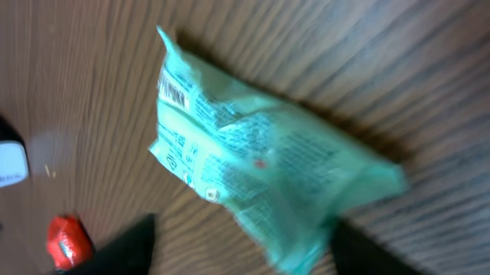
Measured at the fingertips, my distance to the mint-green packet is 2.8 cm.
